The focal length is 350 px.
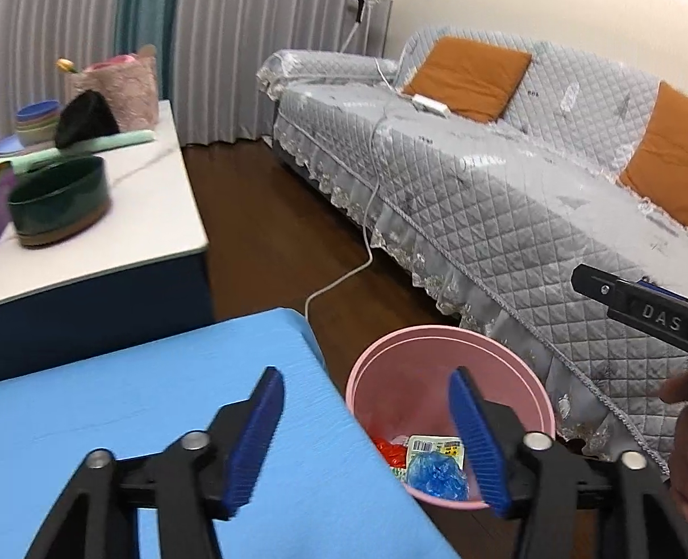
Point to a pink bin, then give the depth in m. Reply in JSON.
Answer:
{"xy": [396, 363], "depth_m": 0.448}

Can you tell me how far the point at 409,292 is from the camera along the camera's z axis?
96.7 centimetres

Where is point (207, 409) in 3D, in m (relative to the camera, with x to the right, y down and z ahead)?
(-0.125, 0.116, 0.283)

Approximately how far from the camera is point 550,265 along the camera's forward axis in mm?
529

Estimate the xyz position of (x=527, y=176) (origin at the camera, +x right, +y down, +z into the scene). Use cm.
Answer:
(36.6, -21.1, 61.4)

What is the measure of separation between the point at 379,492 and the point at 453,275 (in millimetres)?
584

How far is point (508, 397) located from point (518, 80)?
1.248 m

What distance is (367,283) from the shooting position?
98.8 cm

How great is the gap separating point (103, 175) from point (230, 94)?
182.6 cm

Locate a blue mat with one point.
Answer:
(84, 443)

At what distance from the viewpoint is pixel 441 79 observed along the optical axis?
126.4 centimetres

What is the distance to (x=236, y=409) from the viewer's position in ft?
0.301

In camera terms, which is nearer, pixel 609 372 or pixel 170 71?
pixel 609 372

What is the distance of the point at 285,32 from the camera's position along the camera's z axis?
1712 mm

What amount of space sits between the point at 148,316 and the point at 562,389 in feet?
2.185

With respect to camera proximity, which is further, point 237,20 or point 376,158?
point 237,20

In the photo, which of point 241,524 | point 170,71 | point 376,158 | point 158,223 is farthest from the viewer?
point 170,71

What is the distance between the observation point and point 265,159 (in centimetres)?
178.4

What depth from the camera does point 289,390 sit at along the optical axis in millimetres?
314
